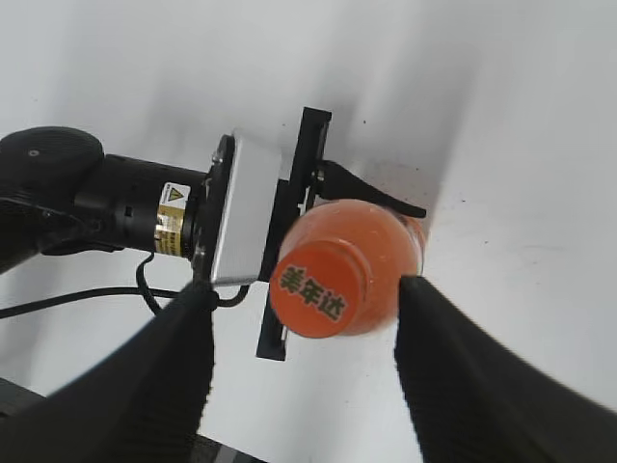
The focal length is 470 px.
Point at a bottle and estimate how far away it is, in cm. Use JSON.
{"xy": [348, 251], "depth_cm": 14.5}
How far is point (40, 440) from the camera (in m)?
0.060
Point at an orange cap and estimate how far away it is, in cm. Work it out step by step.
Pixel: (318, 284)
Endpoints: (318, 241), (318, 337)
Span in pixels = 337 − 241 = 96 px
True span ≈ 2.9 cm
Depth = focal length × true span ÷ span in pixels = 470 × 2.9 ÷ 96 = 14.2 cm
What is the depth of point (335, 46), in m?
0.384
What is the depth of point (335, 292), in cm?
14.1
